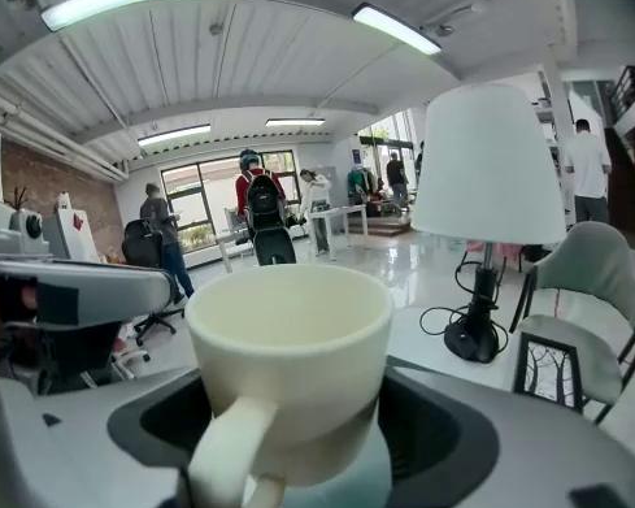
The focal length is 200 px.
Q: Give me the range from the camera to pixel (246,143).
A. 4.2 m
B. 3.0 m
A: A
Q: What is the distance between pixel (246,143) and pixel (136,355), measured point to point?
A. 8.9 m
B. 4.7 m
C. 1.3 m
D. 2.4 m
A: B
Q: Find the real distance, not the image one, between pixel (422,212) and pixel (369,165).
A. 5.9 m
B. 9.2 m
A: A
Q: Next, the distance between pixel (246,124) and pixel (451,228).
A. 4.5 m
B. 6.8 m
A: A
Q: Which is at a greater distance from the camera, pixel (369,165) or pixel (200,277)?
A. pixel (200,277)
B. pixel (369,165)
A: B
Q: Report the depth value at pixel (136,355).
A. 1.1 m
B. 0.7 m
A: A
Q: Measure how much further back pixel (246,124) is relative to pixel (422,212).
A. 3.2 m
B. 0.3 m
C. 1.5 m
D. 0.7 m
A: A
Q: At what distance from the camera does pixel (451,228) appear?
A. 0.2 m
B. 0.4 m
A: A
